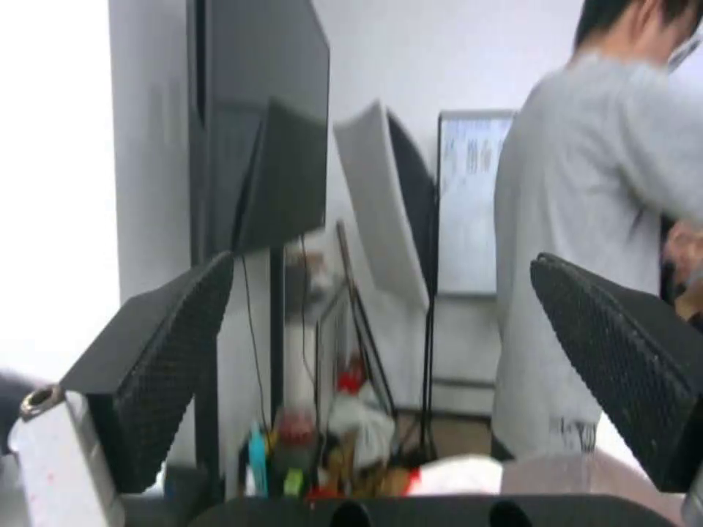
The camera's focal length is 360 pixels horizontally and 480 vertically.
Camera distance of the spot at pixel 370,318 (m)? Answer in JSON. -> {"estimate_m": 2.79}
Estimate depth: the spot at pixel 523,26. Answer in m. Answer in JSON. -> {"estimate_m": 2.52}
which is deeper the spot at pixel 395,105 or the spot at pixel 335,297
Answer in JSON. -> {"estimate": "spot at pixel 395,105"}
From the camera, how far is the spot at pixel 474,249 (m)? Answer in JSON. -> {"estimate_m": 2.48}
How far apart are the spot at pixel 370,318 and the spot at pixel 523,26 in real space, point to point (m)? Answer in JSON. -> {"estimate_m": 1.94}
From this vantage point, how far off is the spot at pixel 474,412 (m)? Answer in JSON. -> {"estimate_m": 2.70}
